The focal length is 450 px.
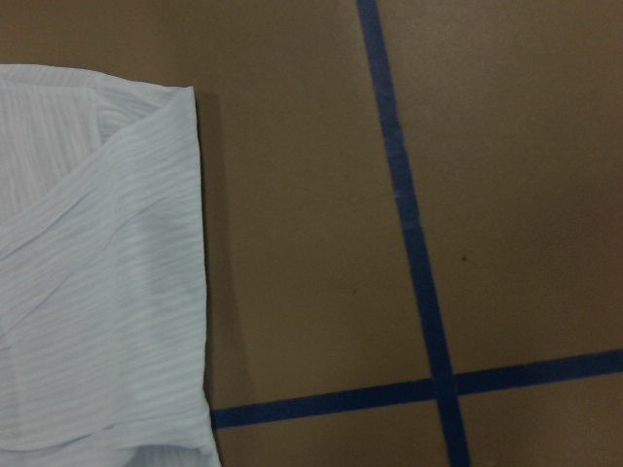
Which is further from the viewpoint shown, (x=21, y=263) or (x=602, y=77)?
(x=21, y=263)

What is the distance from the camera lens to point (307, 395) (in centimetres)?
22.5

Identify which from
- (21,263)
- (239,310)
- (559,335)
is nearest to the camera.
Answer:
(559,335)

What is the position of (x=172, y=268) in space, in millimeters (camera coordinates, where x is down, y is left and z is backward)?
(19, 72, -232)

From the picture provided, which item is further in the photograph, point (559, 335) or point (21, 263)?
point (21, 263)

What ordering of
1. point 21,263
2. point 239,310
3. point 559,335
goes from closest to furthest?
point 559,335 < point 239,310 < point 21,263

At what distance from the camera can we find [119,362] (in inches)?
8.87

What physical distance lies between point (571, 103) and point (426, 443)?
0.567 feet

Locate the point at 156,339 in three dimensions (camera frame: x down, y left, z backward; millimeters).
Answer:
(53, 78, -223)

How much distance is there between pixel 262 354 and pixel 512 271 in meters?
0.128

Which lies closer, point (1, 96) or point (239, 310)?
point (239, 310)

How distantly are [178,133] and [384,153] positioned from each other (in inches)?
4.37

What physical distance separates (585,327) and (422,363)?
74 mm

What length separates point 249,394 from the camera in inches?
9.06

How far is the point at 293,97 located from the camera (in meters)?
0.239

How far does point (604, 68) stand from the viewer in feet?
0.680

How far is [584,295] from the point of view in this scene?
20.2 cm

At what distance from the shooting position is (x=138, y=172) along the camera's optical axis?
0.807ft

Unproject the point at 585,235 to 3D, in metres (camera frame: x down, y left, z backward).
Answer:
(0.002, -0.124, -0.204)

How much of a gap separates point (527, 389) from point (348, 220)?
113 millimetres

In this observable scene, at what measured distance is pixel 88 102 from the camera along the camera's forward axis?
26.5 centimetres

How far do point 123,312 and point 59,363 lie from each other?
5.8cm

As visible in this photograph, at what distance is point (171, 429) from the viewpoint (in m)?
0.212
